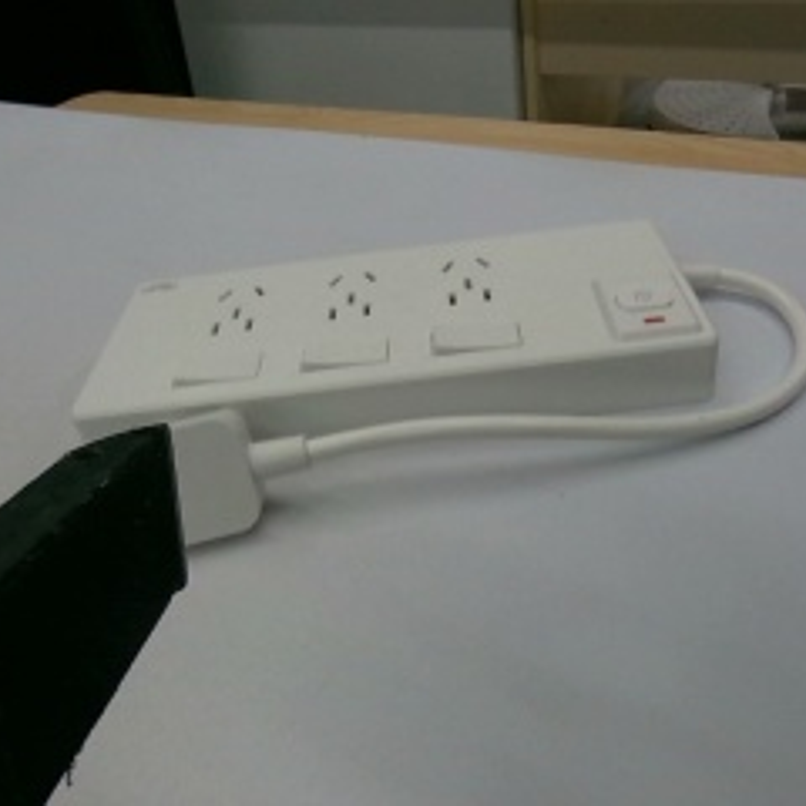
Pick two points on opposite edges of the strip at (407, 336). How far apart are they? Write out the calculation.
Physical size ≈ 21.0 cm
Edge pixels: (97, 365), (702, 310)
Size in pixels = √((702 - 97)² + (365 - 310)²) = 607 px
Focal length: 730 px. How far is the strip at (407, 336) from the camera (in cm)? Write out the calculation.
Depth = focal length × physical size / size in pixels = 730 × 21.0 / 607 = 25.3 cm
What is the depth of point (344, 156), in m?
0.449
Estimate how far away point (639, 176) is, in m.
0.378
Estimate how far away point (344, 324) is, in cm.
26.0
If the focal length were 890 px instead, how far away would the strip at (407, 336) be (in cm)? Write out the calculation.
Depth = focal length × physical size / size in pixels = 890 × 21.0 / 607 = 30.8 cm
